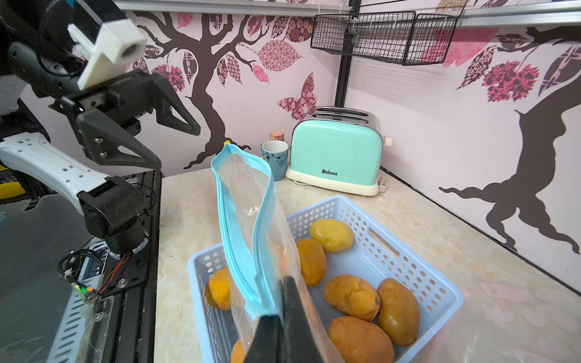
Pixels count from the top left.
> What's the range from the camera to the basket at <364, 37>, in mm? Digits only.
699
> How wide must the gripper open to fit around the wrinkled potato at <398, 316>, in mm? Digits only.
60
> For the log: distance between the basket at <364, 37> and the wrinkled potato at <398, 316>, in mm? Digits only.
761
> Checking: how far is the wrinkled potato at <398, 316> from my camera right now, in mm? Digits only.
293
